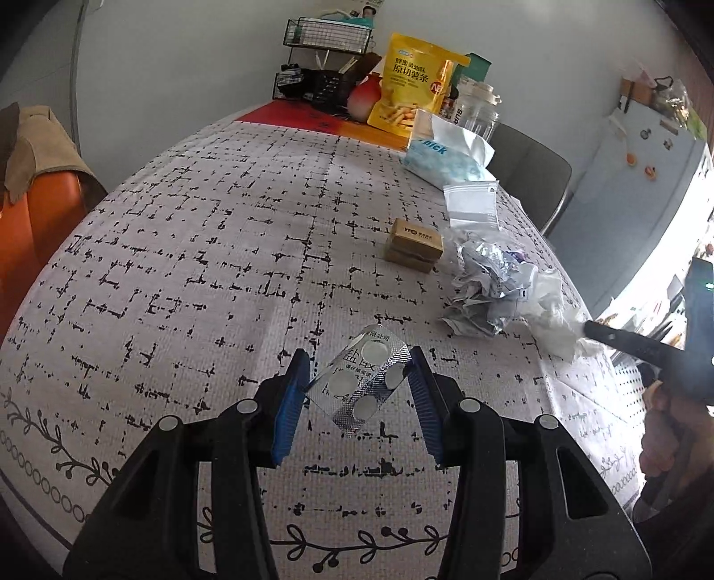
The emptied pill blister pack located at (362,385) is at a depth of 98 millimeters.
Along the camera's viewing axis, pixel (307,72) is 663 millimeters out.
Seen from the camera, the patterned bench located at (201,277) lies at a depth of 178 millimeters.
